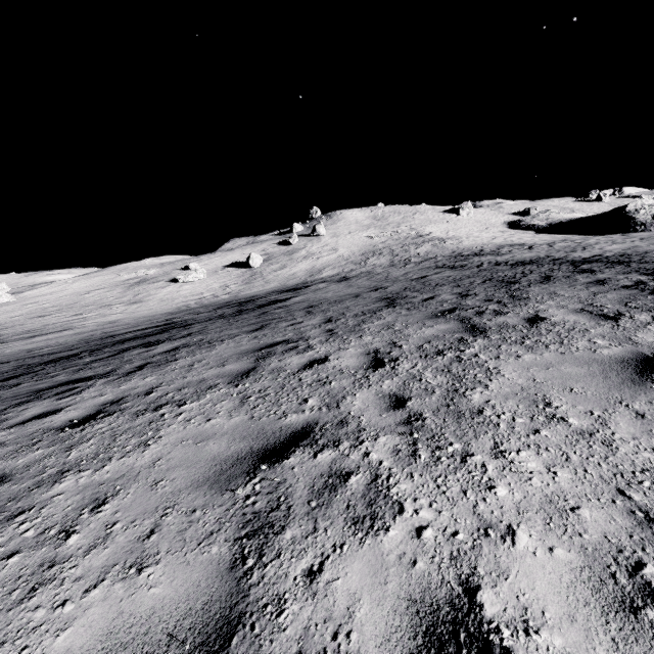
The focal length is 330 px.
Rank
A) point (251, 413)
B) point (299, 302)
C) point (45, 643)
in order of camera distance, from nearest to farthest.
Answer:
point (45, 643), point (251, 413), point (299, 302)

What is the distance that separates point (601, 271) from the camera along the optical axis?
989 cm

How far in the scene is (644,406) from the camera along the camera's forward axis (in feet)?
9.90

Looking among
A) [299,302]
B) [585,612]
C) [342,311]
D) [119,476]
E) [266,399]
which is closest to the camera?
[585,612]

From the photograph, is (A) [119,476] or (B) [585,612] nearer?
(B) [585,612]

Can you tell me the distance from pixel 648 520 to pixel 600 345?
318cm

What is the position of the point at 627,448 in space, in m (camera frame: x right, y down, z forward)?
(2.34, 0.94, 2.55)

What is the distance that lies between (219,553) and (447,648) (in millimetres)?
1366

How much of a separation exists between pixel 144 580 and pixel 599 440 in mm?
3433

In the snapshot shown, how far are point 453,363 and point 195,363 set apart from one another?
4.80 m

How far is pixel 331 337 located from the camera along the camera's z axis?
6.92 meters

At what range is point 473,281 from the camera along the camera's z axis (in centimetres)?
1239

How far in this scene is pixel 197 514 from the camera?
241 cm

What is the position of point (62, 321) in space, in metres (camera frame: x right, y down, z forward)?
(-24.76, -0.53, 30.66)

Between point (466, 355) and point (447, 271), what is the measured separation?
15341 mm

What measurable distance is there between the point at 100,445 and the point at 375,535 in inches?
126

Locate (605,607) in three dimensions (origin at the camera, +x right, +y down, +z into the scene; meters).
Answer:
(1.33, 1.34, 1.56)

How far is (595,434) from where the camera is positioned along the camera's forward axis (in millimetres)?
2736

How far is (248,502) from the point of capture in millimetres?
2467

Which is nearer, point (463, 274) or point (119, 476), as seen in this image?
point (119, 476)

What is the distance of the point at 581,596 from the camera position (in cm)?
162

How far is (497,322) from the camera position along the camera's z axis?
621cm
